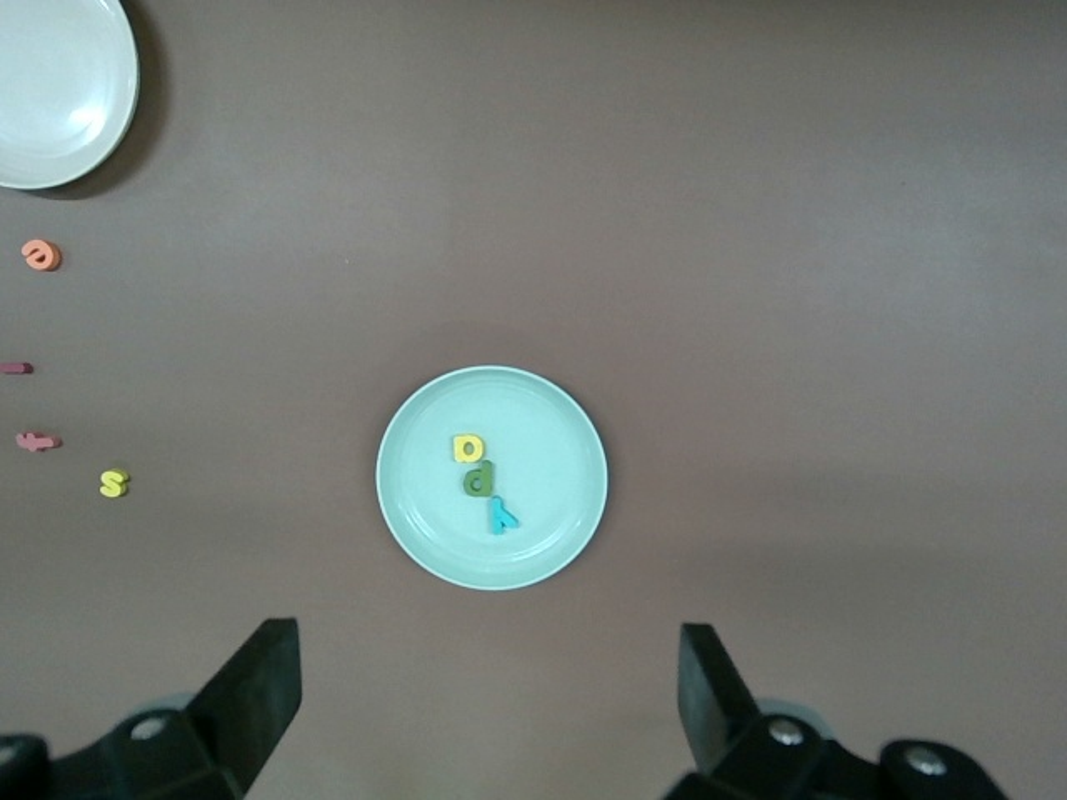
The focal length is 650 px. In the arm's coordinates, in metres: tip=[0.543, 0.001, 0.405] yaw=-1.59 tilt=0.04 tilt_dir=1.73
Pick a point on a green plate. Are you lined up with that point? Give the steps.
Green plate: at (559, 434)
Where the gripper would land: (538, 414)
Offset right in the image ≈ 0.018 m
Offset up in the image ≈ -0.018 m
Image right, in the arm's axes = (cos(yaw), sin(yaw)) = (cos(-1.59), sin(-1.59)) = (-0.019, -1.000)
Image up, in the arm's axes = (-sin(yaw), cos(yaw)) = (1.000, -0.019)
Move = offset right * image right + offset up * image up = 0.018 * (-0.019, -1.000) + (-0.018) * (1.000, -0.019) = (-0.018, -0.018) m
New position = tip + move = (0.543, 0.001) + (-0.018, -0.018) = (0.525, -0.017) m
Length of the move = sqrt((-0.018)^2 + (-0.018)^2) = 0.025 m
Lined up (within 0.02 m)? 0.025 >= 0.02, so no
